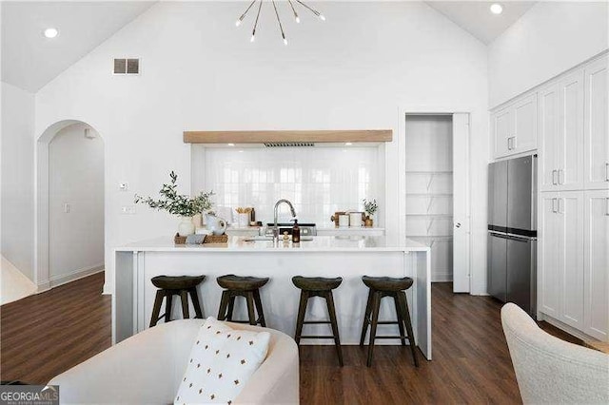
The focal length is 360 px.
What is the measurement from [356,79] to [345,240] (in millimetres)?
2552

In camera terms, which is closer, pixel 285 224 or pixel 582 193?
pixel 582 193

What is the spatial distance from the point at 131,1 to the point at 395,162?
406 centimetres

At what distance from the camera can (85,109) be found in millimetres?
4984

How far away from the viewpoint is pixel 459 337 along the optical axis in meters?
3.29

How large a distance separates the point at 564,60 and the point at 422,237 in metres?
3.09

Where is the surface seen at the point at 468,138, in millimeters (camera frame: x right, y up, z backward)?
(2223, 870, -4855)

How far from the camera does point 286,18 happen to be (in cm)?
496

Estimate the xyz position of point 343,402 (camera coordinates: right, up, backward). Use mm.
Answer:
(242, -1228, -2197)

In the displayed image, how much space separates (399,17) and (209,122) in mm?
2953

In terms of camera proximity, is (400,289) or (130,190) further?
(130,190)

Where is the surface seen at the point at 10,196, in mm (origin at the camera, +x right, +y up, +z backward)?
(-3791, 80, -4629)

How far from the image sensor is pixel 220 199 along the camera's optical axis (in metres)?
5.41

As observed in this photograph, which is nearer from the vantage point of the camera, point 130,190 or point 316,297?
point 316,297

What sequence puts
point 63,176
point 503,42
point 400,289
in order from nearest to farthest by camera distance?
point 400,289 → point 503,42 → point 63,176

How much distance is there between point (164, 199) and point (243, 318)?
8.40 ft

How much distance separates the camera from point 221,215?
5344 millimetres

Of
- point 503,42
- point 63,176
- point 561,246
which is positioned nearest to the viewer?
point 561,246

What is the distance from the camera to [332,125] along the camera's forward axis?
491 centimetres

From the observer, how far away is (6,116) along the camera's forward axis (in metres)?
4.57

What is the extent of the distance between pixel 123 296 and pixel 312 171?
3192 millimetres

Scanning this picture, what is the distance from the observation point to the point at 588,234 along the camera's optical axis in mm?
3098

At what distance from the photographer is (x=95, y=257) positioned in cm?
632
